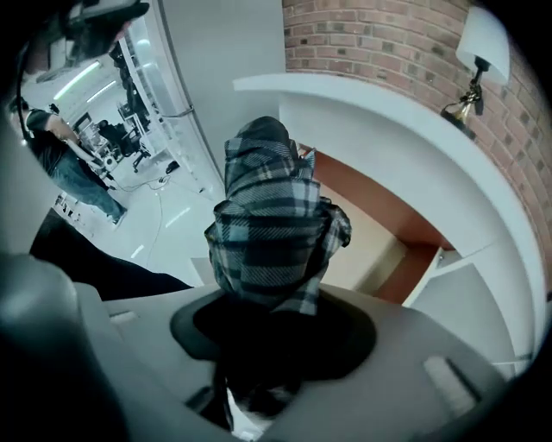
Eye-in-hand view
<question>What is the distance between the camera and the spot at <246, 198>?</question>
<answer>The depth is 7.1 cm.</answer>
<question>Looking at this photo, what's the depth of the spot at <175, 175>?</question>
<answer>Roughly 120.1 cm from the viewpoint.</answer>
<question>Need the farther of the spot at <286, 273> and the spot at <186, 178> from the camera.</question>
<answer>Farther: the spot at <186, 178></answer>
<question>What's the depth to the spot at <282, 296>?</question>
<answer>Approximately 6.8 cm.</answer>
